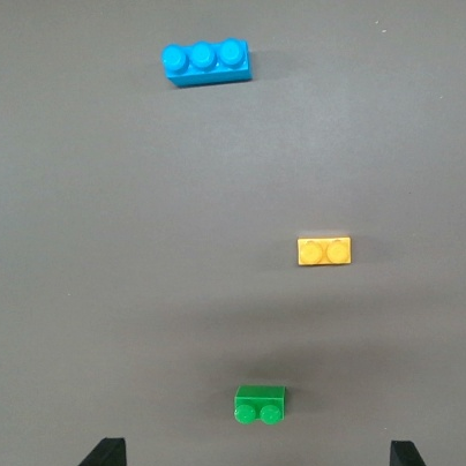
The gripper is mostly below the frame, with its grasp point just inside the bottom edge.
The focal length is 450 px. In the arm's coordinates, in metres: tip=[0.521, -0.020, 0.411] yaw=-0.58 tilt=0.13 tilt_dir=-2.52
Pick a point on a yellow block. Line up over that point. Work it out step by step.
Yellow block: pixel (314, 250)
Spot straight below the gripper: (295, 263)
Error right in the picture ≈ 0.024 m
Error up in the picture ≈ 0.022 m
Picture right, in the arm's axes = (cos(yaw), sin(yaw)) = (cos(-0.58), sin(-0.58)) = (0.836, -0.548)
Picture up, in the arm's axes = (-sin(yaw), cos(yaw)) = (0.548, 0.836)
Move = error right × picture right + error up × picture up = 0.024 × (0.836, -0.548) + 0.022 × (0.548, 0.836) = (0.032, 0.005) m
Goal = tip + move = (0.521, -0.020) + (0.032, 0.005) = (0.553, -0.015) m
Distance to move = √(0.032² + 0.005²) = 0.032 m
Already lined up (within 0.02 m)? 0.032 ≥ 0.02, so no
